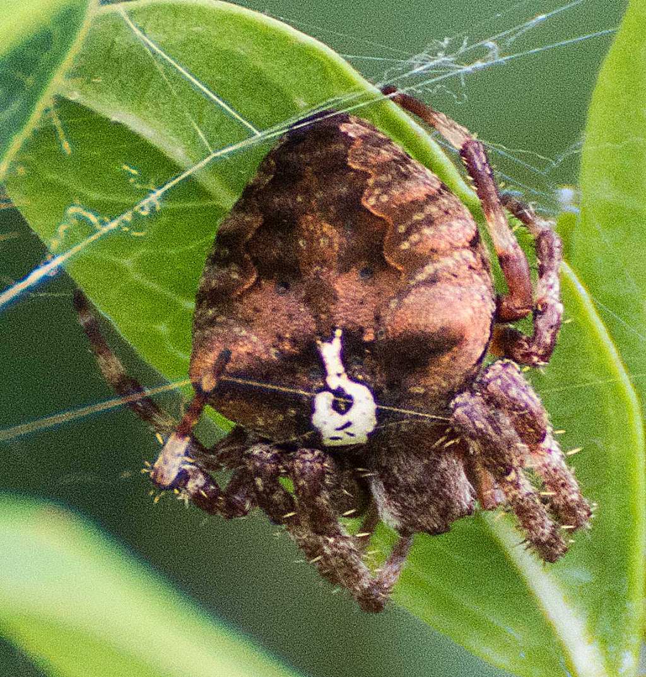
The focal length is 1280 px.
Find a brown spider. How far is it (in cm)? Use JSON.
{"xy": [365, 340], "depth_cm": 5.0}
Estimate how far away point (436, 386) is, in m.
0.052
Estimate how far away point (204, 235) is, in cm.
4.9
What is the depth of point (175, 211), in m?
0.048
